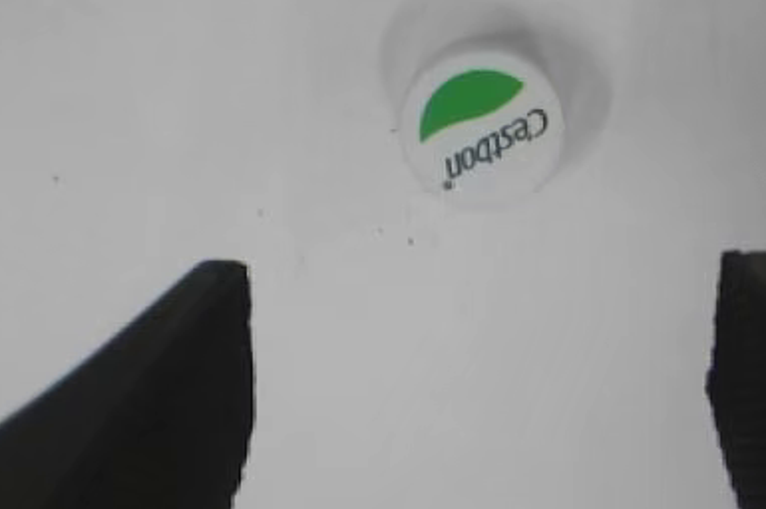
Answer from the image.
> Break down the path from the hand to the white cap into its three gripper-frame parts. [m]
left 0.00 m / up 0.00 m / forward 0.06 m
